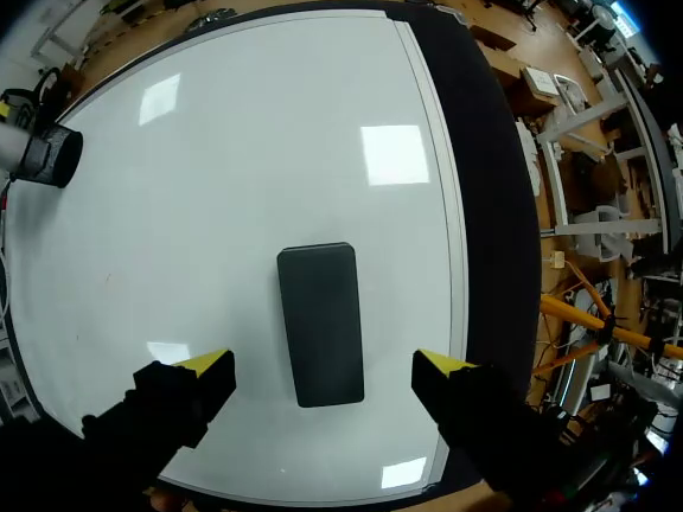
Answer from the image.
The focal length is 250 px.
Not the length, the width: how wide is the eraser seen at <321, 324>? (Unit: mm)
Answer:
46
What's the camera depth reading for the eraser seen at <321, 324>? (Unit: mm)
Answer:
149
